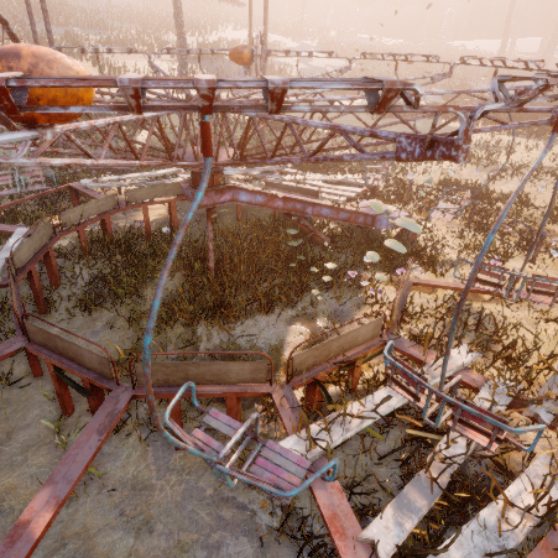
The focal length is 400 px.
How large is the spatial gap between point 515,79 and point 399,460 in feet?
12.8

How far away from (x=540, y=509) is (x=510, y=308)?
4.54 metres

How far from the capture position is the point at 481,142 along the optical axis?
57.9 ft

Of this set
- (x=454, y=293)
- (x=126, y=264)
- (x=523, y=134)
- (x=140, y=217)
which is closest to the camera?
(x=454, y=293)

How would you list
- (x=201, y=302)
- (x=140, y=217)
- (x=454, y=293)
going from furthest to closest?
(x=140, y=217) → (x=454, y=293) → (x=201, y=302)

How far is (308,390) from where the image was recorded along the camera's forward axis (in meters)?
5.11

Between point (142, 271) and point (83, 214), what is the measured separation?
205 cm

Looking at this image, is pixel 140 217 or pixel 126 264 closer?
pixel 126 264

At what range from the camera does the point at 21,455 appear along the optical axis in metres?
5.06

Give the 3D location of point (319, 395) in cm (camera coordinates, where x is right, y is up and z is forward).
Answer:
(50, -147, 514)

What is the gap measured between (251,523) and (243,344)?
2.84 m

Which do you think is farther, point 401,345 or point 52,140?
point 401,345

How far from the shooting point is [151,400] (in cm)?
197

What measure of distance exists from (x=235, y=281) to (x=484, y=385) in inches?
165

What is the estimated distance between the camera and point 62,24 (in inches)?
1377

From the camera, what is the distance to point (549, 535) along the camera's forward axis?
348cm

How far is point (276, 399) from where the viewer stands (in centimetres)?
454

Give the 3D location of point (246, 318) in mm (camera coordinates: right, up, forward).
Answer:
(-574, -664, 6810)

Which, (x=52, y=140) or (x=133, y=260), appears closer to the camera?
(x=52, y=140)

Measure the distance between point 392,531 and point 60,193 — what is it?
13.0 meters

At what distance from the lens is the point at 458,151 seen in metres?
2.03

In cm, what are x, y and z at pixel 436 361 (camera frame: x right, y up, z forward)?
(186, -98, 488)

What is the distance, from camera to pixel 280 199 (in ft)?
24.5
